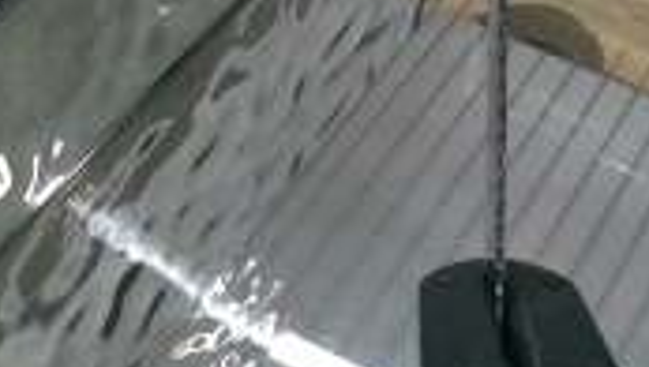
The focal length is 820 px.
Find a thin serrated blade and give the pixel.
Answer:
(497, 43)

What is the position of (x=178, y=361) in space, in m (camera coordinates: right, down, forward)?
(-0.036, 0.045, 0.204)

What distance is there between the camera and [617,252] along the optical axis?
213 mm

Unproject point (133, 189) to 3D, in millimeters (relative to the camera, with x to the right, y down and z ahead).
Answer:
(-36, 1, 163)

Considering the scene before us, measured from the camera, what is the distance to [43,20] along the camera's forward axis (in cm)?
17.8

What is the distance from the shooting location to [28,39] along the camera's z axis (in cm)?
17.7

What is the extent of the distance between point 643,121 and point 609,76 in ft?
0.06

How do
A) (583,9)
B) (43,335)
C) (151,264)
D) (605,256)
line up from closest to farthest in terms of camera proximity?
(43,335) < (151,264) < (605,256) < (583,9)

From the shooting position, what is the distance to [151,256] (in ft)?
0.60

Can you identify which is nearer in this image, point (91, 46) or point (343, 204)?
point (91, 46)

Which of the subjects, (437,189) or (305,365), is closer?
(305,365)

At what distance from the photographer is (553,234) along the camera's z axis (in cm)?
21.7

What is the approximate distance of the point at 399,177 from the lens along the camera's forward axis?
0.752 ft

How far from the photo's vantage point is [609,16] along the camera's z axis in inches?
9.83

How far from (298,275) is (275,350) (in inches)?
0.84

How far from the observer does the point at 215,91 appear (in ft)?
0.57

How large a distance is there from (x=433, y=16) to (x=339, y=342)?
0.11 m

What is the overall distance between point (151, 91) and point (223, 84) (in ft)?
0.07
